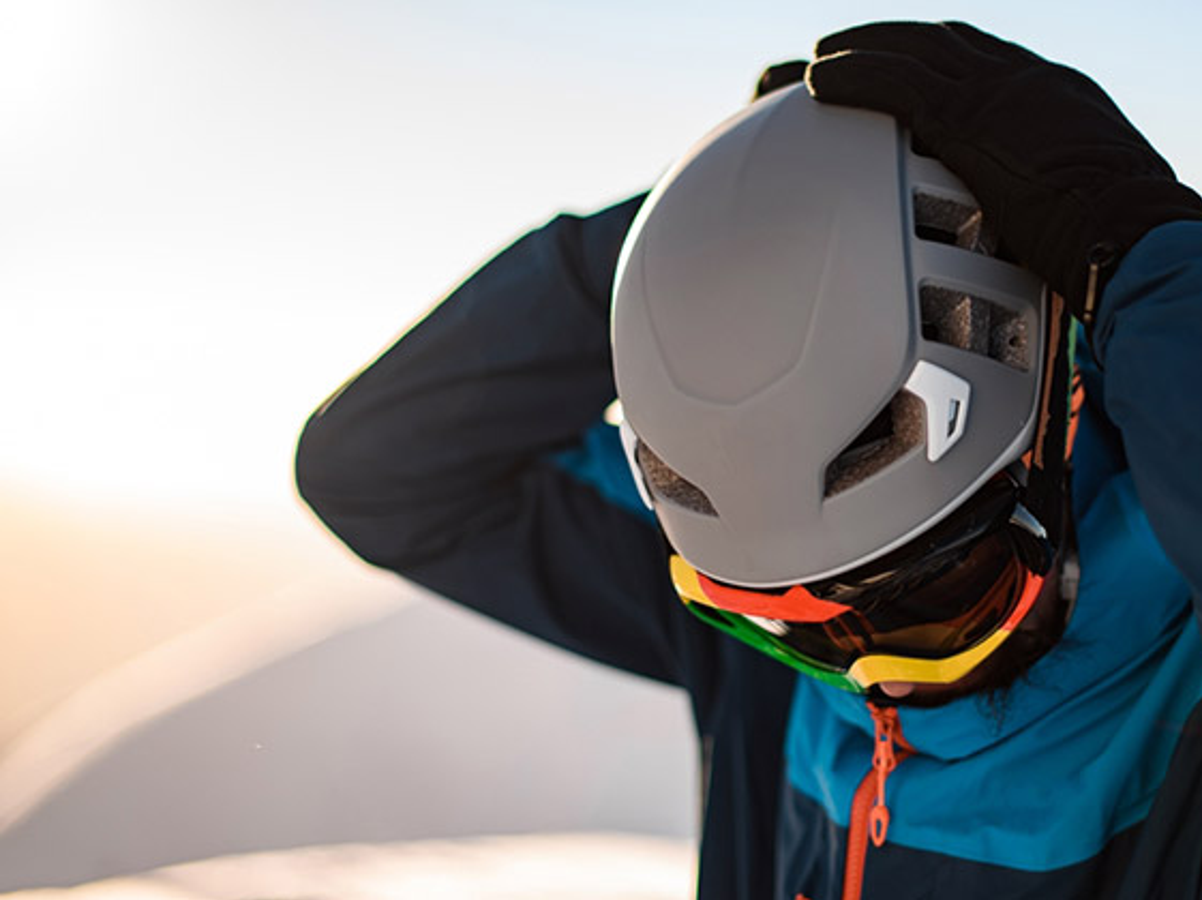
how far away is the ski goggle @ (894, 598) from the camera in this shot
Give it in cm. Round it. Use a full sentence.
Answer:
Measured from the camera, the ski goggle @ (894, 598) is 85 centimetres away.
What is the distance between the camera and the gray ski helmet @ (815, 343), in cm? Round it. Use a full sentence.
Answer:
The camera is separated from the gray ski helmet @ (815, 343) by 80 centimetres.
Please tell me whether the black glove @ (1014, 142) or the spot at (982, 729) is farther from the camera. Use a full sentence.
Answer:
Of the black glove @ (1014, 142) and the spot at (982, 729), the more remote from the camera is the spot at (982, 729).
what is distance between the black glove @ (1014, 142) and the gray ski helmet @ (815, 343)
Give it in cm. Round it. Use a full sentence.
Answer:
The distance separating the black glove @ (1014, 142) and the gray ski helmet @ (815, 343) is roughly 13 centimetres.
Estimate how far from the lens the spot at (860, 601) is. Give it in cm. Round it. Use a full sentence.
Answer:
The depth of the spot at (860, 601) is 85 centimetres.
quick q: the spot at (318, 451) under 80 centimetres from the cam?
Answer:
No
What's the depth of the spot at (735, 483) in this frame, in cm? Round it. Use a full sentence.
Answer:
Measured from the camera, the spot at (735, 483) is 82 centimetres away.
Measure the ski goggle @ (894, 598) to the spot at (318, 451), straight line. Give it in cm. Round it. Use a full sentence.
Answer:
The vector from the ski goggle @ (894, 598) to the spot at (318, 451) has a length of 45 centimetres.
